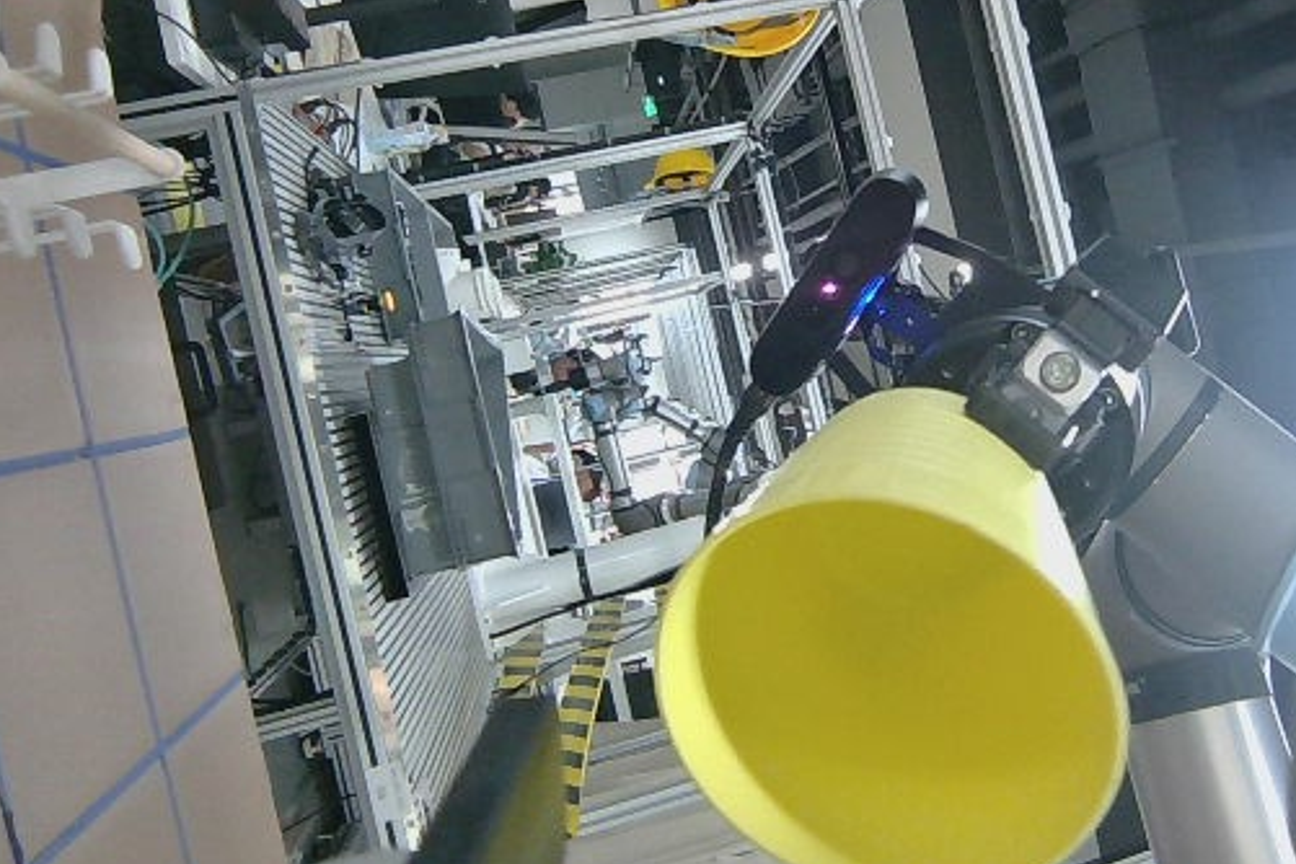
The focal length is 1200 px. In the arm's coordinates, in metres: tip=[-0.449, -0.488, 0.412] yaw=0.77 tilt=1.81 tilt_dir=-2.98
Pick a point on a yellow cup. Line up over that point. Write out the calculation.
Yellow cup: at (891, 691)
Spot straight below the gripper: left of the picture
Offset right in the picture: about -0.086 m, ignoring height (the point only appears right of the landing spot because of the viewpoint)
Offset up in the picture: about 0.144 m
Picture right, in the arm's axes = (cos(yaw), sin(yaw)) = (cos(0.77), sin(0.77)) = (0.718, 0.696)
Picture up, in the arm's axes = (-sin(yaw), cos(yaw)) = (-0.696, 0.718)
Move = offset right * picture right + offset up * picture up = -0.086 * (0.718, 0.696) + 0.144 * (-0.696, 0.718) = (-0.162, 0.044) m
New position = tip + move = (-0.449, -0.488) + (-0.162, 0.044) = (-0.611, -0.444) m
Length of the move = sqrt((-0.162)^2 + 0.044^2) = 0.168 m
Lined up before the move (within 0.02 m)? 0.168 >= 0.02, so no
